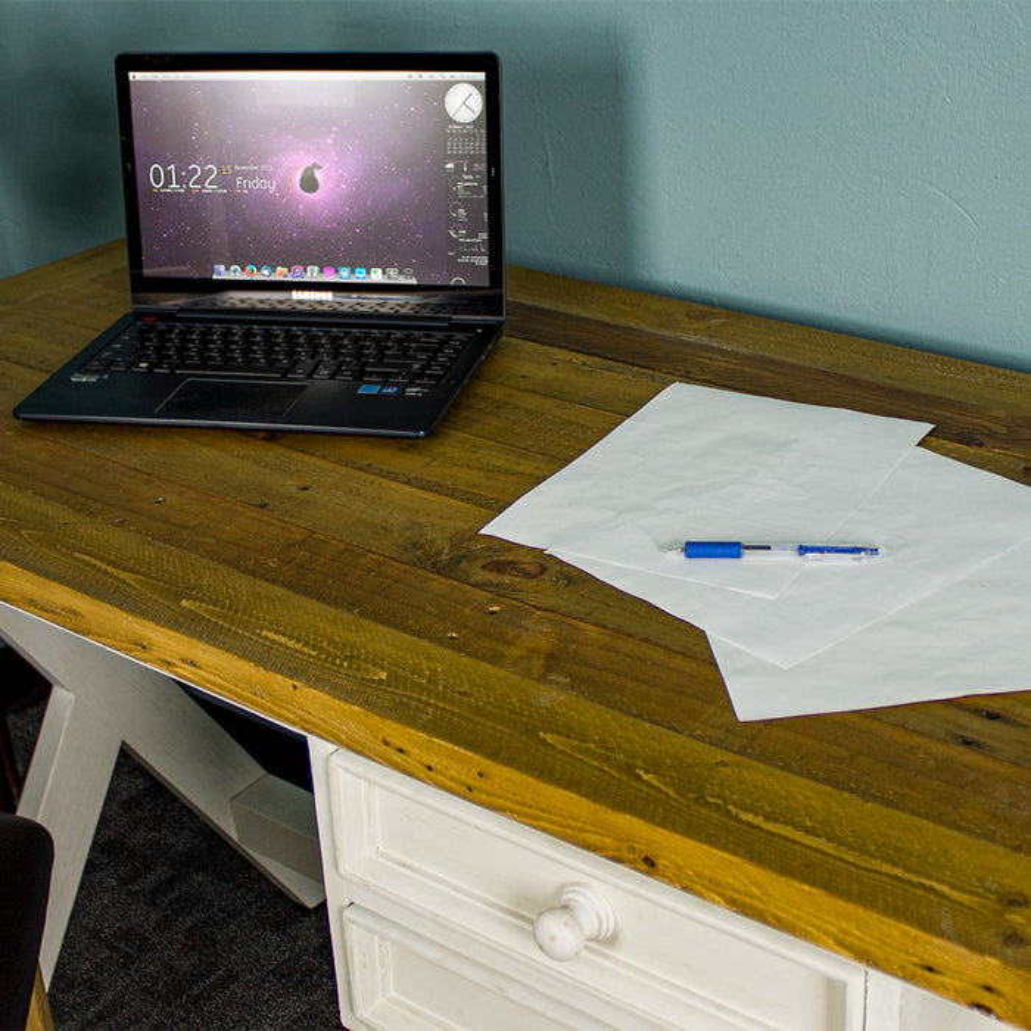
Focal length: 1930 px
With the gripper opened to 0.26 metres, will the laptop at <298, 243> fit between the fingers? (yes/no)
no

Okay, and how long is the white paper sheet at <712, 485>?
0.3 metres

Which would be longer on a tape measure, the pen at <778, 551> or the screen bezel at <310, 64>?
the screen bezel

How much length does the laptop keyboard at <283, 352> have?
0.3 metres

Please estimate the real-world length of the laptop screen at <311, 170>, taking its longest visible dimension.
0.3 metres

